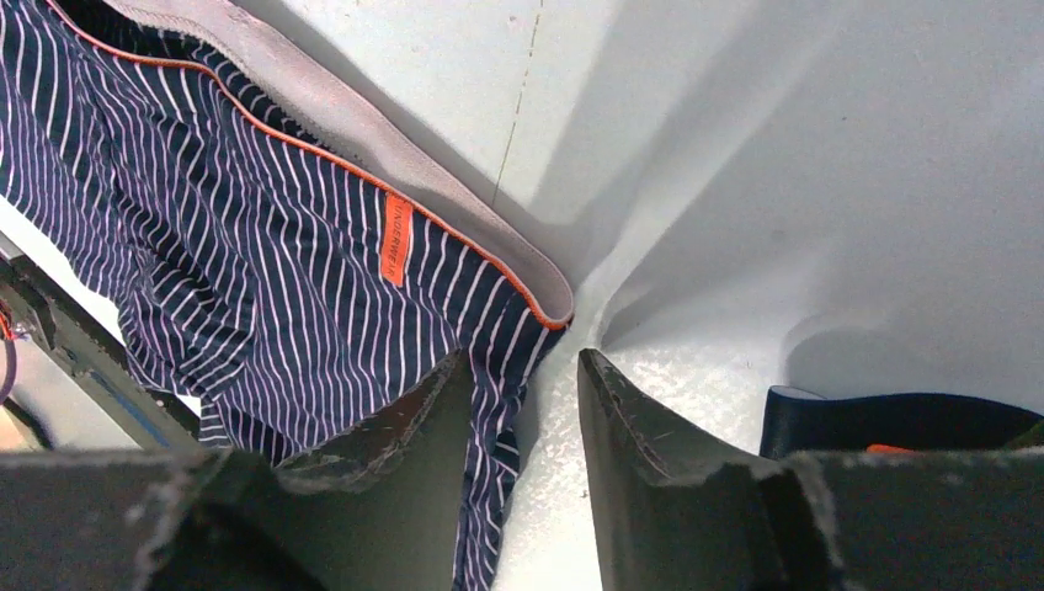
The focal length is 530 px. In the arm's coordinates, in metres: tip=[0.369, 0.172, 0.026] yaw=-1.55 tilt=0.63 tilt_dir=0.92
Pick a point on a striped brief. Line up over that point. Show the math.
Striped brief: pixel (298, 276)
Spot straight below the gripper: (531, 351)
Gap right in the picture ≈ -0.107 m
Gap up in the picture ≈ -0.006 m (as if seen from straight overhead; perspective puts the point's pixel above the landing spot)
Picture right, in the arm's axes = (cos(yaw), sin(yaw)) = (cos(-1.55), sin(-1.55)) = (0.021, -1.000)
Picture up, in the arm's axes = (-sin(yaw), cos(yaw)) = (1.000, 0.021)
Move = gap right × picture right + gap up × picture up = -0.107 × (0.021, -1.000) + (-0.006) × (1.000, 0.021) = (-0.008, 0.107) m
Goal = tip + move = (0.369, 0.172) + (-0.008, 0.107) = (0.361, 0.279) m
Length of the move = √((-0.008)² + 0.107²) = 0.107 m
Already lined up (within 0.02 m)? 0.107 ≥ 0.02, so no
